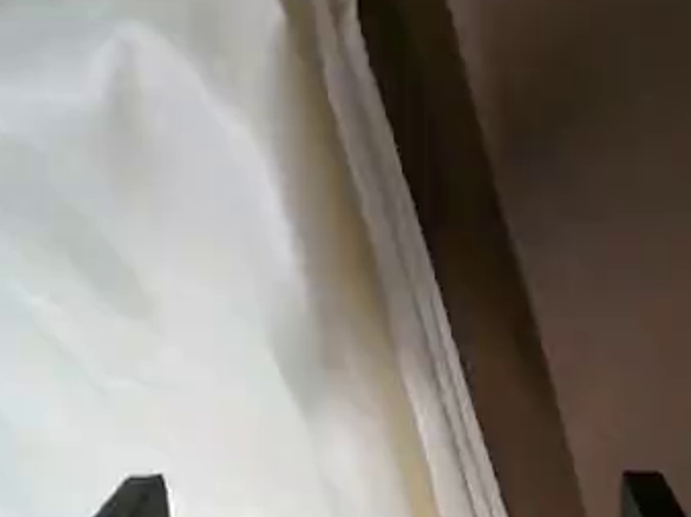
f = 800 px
The TCP must translate sideways to align with the fabric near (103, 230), by 7 centimetres to the left.
To aim directly at the fabric, the end effector must shift, in its own camera frame, up.
